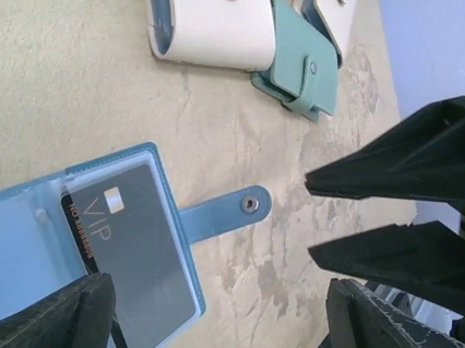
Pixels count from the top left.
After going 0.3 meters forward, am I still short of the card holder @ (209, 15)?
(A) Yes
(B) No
B
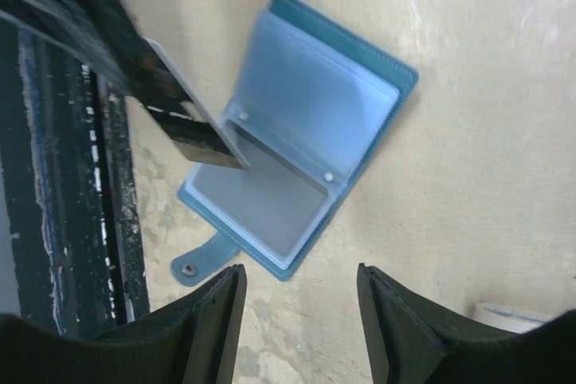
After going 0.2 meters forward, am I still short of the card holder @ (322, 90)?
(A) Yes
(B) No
B
